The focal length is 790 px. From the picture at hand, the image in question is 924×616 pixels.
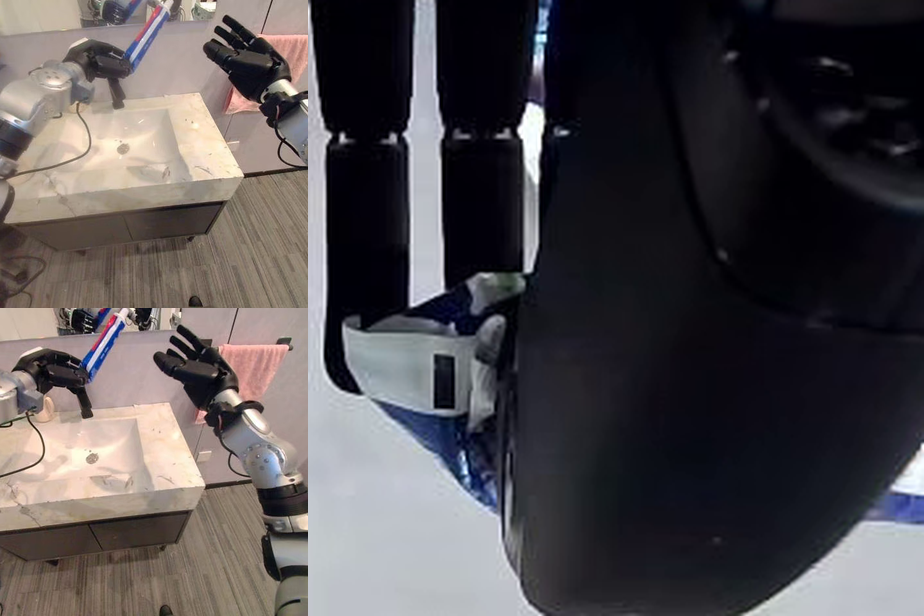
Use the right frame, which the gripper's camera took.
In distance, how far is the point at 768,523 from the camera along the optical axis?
0.248 ft

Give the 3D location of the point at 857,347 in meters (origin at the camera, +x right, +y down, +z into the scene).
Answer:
(0.016, 0.002, 0.058)

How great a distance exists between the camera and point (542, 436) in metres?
0.087

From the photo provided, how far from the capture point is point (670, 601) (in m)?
0.091

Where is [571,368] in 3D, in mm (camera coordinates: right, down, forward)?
(-4, 6, 76)

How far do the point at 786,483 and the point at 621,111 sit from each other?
1.33 inches

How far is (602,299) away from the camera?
69 millimetres

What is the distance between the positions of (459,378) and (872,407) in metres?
0.083

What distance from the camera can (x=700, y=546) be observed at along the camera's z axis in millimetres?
81

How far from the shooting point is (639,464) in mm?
74

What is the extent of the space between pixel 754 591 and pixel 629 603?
15mm

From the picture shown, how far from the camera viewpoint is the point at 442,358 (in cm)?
13.3

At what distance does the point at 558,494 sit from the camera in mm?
88

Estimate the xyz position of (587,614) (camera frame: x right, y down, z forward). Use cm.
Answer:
(-0.4, 3.8, 10.4)

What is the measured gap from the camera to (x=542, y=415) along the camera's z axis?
8.6 centimetres
